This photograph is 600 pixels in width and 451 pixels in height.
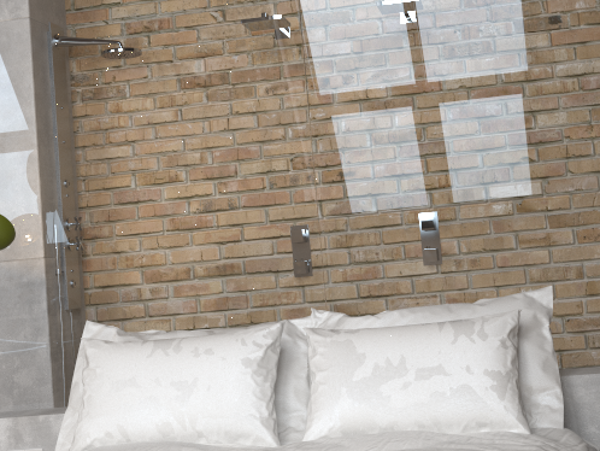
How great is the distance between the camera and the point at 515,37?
3.95 meters

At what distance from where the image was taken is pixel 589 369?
3812 millimetres

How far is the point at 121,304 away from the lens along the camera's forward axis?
4.25 m

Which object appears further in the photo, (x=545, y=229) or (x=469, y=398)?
(x=545, y=229)

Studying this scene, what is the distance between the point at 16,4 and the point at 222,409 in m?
1.95

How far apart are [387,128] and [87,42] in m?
1.27

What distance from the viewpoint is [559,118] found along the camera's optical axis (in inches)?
154

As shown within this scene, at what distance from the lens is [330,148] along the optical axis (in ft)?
13.4

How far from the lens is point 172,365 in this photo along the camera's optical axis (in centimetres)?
361

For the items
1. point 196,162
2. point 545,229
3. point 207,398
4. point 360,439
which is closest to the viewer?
point 360,439

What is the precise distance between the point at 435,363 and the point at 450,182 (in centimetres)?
84

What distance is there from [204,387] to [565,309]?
1347 mm

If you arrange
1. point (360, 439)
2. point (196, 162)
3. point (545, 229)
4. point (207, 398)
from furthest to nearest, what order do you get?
point (196, 162) → point (545, 229) → point (207, 398) → point (360, 439)

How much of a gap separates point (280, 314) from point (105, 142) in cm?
98

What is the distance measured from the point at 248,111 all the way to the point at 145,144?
44 cm

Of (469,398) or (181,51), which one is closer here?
(469,398)

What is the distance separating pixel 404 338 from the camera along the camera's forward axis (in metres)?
3.50

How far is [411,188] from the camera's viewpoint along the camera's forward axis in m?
4.02

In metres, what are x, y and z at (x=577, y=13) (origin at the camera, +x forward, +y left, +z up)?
(3.91, -1.04, 0.79)

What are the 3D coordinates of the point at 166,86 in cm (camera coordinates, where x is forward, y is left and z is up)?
(423, 53, 55)

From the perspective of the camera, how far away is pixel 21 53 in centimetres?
436

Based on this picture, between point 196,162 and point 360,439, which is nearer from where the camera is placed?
point 360,439

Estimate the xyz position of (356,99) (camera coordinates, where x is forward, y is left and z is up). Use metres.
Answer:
(4.07, -0.22, 0.48)
